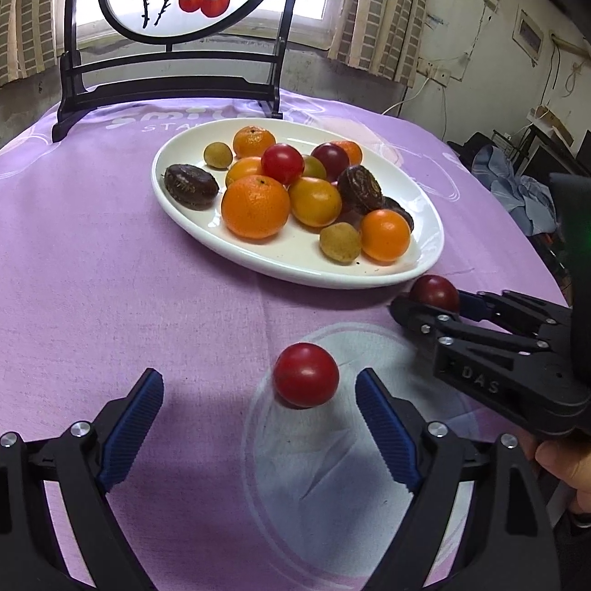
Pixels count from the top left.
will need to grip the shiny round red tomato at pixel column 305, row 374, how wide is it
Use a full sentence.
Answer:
The real-world width of the shiny round red tomato at pixel column 305, row 374 is close to 1.3 inches.
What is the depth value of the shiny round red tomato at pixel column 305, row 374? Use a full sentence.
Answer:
Measured from the camera, the shiny round red tomato at pixel column 305, row 374 is 4.8 inches away.
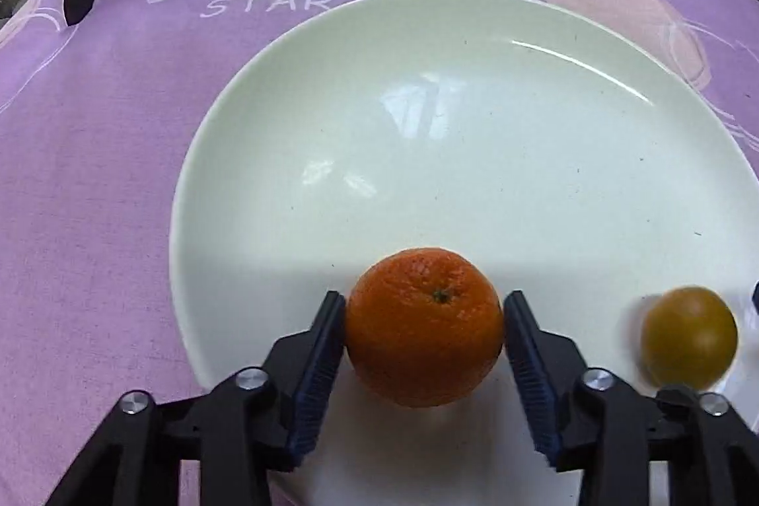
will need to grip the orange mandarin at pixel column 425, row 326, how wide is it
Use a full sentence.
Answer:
The real-world width of the orange mandarin at pixel column 425, row 326 is close to 1.6 inches.
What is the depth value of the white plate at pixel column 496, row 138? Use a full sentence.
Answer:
Measured from the camera, the white plate at pixel column 496, row 138 is 7.2 inches away.
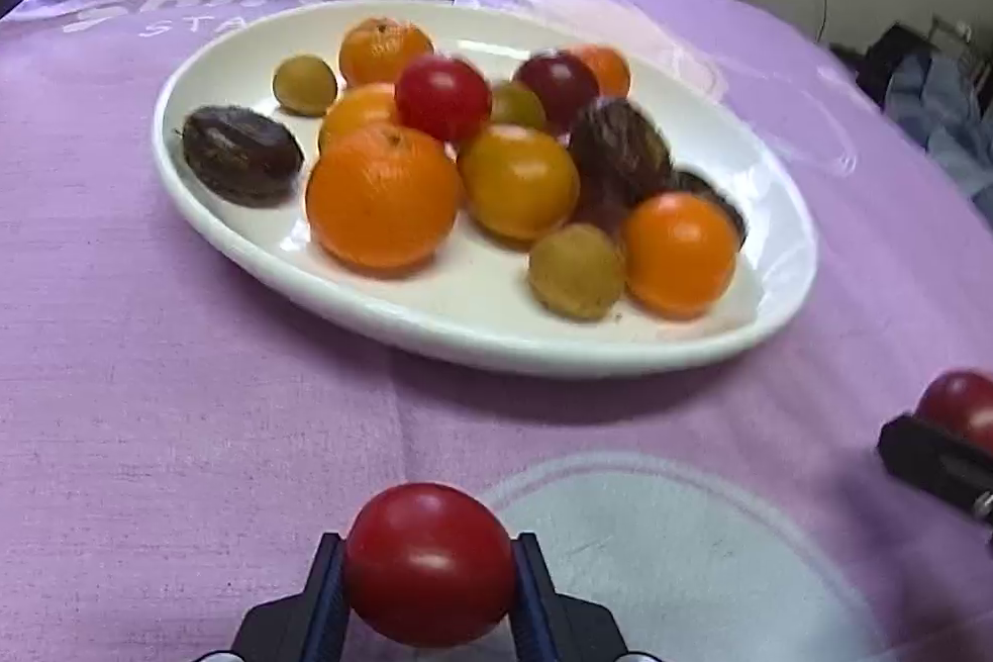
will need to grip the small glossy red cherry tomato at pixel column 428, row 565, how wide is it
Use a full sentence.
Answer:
The real-world width of the small glossy red cherry tomato at pixel column 428, row 565 is close to 1.2 inches.
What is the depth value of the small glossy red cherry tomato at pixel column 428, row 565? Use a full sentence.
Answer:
Measured from the camera, the small glossy red cherry tomato at pixel column 428, row 565 is 4.1 inches away.
